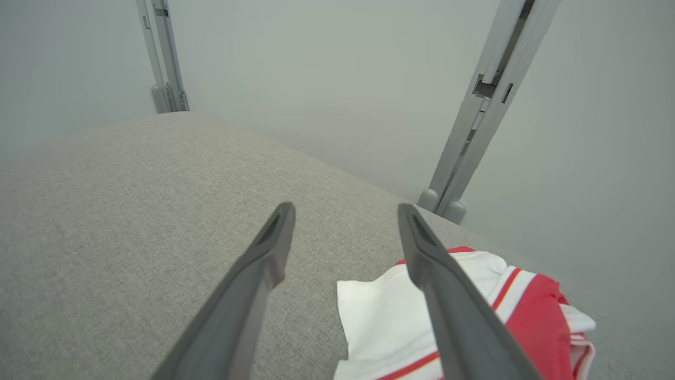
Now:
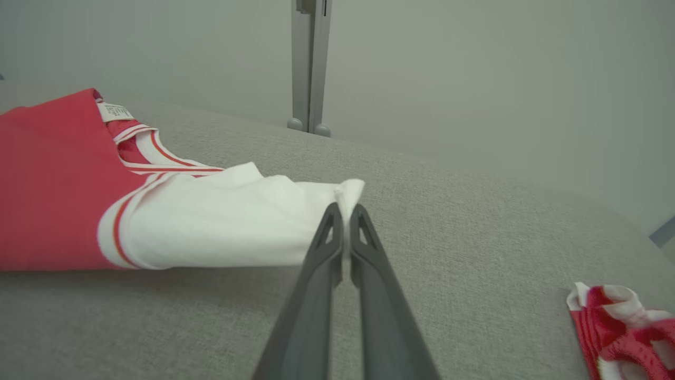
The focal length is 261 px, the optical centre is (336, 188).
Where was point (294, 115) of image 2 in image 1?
[431, 186]
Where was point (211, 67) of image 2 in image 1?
[362, 125]
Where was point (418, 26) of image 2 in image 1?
[619, 133]
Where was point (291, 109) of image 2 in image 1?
[430, 179]
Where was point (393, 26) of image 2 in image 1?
[586, 127]
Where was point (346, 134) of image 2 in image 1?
[484, 219]
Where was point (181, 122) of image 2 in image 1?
[362, 204]
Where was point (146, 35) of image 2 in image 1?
[312, 87]
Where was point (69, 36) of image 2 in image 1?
[246, 74]
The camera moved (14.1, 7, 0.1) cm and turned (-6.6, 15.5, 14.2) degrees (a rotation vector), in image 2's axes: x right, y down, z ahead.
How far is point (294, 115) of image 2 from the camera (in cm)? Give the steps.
Same point in image 1: (431, 186)
Lens distortion: small
Corrected for the turn = (431, 186) rotated by (6.6, -15.5, -14.2) degrees = (351, 143)
Parallax in x = 351 - 294 = 57 px
Pixels from centre = 351 - 336 = 15 px
Depth = (focal length · move right - pixels from centre · move ahead) / parallax = (261 · 14.1 - 15 · 0.1) / 57 = (3680.1 - 1.5) / 57 = 3678.6 / 57 = 64.5 cm
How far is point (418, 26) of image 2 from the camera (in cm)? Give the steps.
Same point in image 1: (619, 133)
Lens distortion: too large to triangulate
Estimated depth ≈ 47.8 cm
